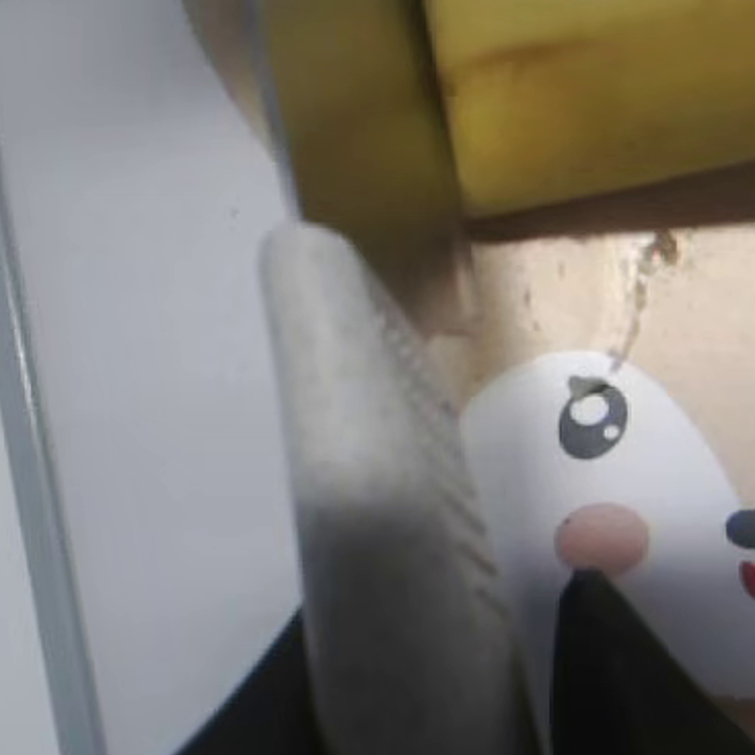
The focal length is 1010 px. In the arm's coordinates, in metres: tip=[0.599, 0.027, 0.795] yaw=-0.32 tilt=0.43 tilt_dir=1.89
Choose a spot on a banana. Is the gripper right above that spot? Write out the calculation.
Banana: at (700, 83)
Where the gripper would land: (465, 666)
Offset right in the picture: about 0.026 m
Offset up in the picture: about 0.067 m
Picture right, in the arm's axes = (cos(yaw), sin(yaw)) = (cos(-0.32), sin(-0.32)) = (0.949, -0.315)
Picture up, in the arm's axes = (-sin(yaw), cos(yaw)) = (0.315, 0.949)
Move = offset right * picture right + offset up * picture up = 0.026 * (0.949, -0.315) + 0.067 * (0.315, 0.949) = (0.046, 0.055) m
New position = tip + move = (0.599, 0.027) + (0.046, 0.055) = (0.645, 0.082) m
Distance to move = sqrt(0.046^2 + 0.055^2) = 0.072 m
Lined up (within 0.02 m)? 0.072 >= 0.02, so no
